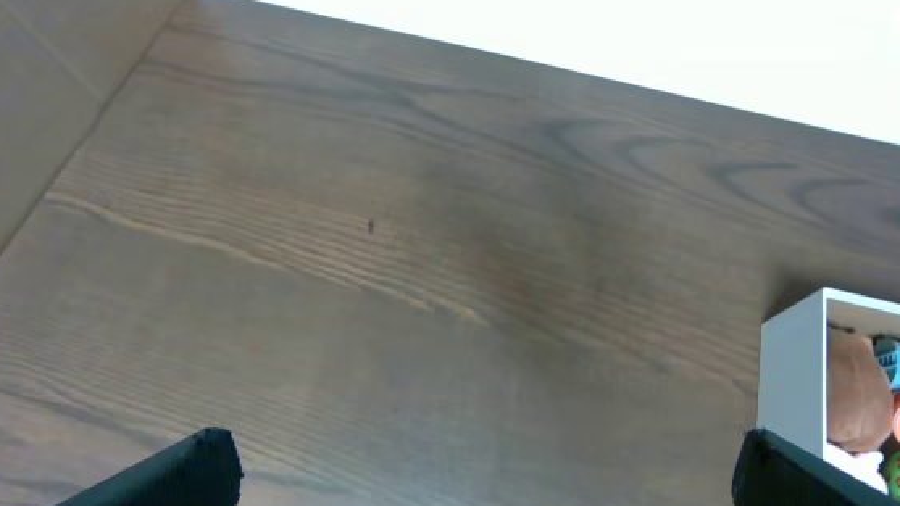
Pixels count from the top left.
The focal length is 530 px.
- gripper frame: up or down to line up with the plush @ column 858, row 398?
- Down.
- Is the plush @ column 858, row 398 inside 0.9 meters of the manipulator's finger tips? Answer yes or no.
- Yes.
